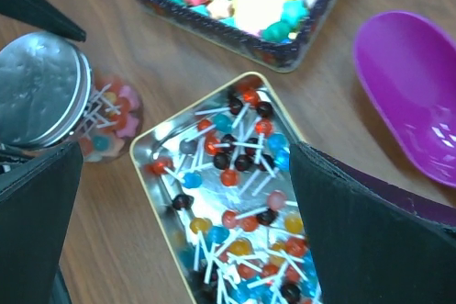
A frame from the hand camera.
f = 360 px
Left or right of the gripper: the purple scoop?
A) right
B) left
A

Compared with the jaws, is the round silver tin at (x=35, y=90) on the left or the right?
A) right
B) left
B

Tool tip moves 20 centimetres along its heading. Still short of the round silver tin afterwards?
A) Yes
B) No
B

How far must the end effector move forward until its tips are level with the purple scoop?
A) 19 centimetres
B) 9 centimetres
B

